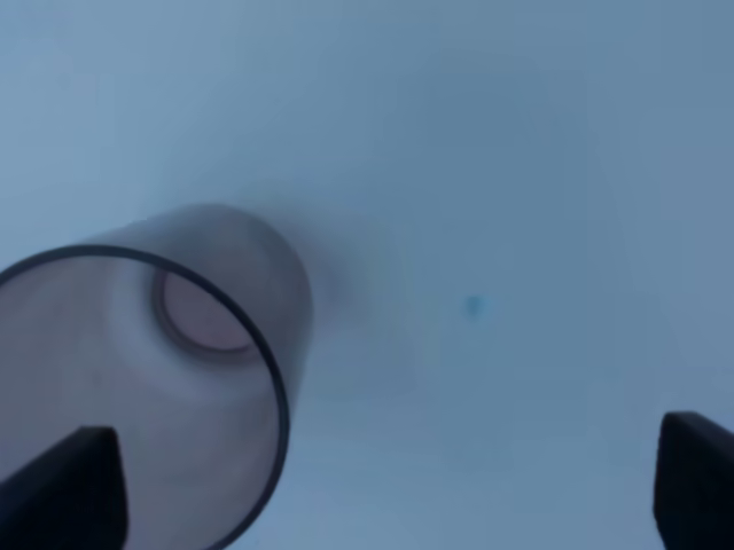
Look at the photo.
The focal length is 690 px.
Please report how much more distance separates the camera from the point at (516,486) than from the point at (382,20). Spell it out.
Four centimetres.

